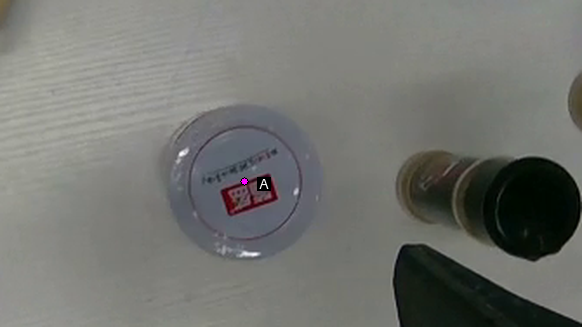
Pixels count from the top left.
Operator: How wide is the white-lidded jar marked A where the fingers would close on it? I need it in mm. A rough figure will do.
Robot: Somewhere near 59 mm.
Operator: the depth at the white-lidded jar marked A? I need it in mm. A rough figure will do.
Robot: Its depth is about 262 mm.
